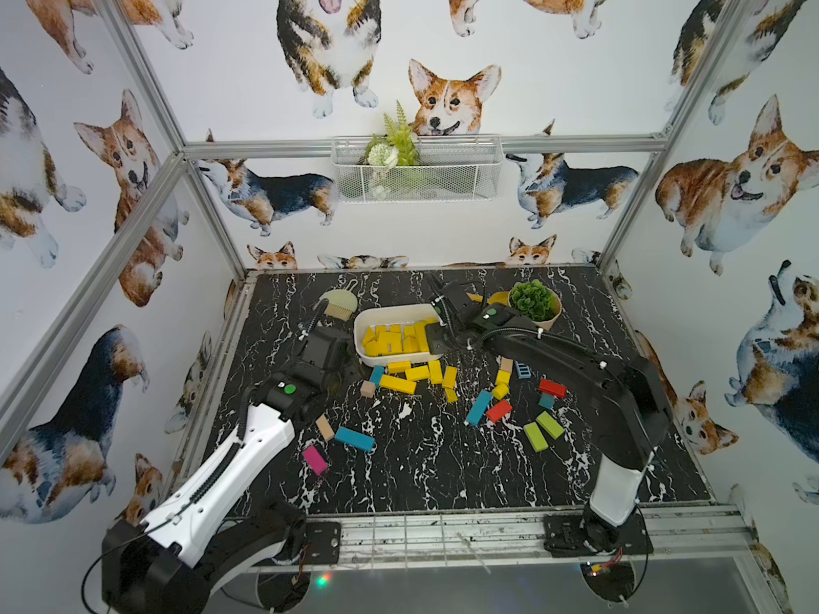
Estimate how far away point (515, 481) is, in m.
0.830
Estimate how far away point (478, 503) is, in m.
0.802
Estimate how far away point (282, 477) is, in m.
0.843
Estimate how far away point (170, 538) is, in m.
0.398
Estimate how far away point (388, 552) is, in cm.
74.5
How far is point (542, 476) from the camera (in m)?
0.835
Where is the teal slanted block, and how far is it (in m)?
(478, 407), 0.929 m
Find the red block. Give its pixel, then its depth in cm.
(496, 413), 92.5 cm
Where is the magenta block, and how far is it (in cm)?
(311, 455), 86.1 cm
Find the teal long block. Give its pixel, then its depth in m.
(358, 439), 0.880 m
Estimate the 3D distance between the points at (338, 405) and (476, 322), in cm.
47.8
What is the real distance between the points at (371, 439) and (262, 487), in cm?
25.0
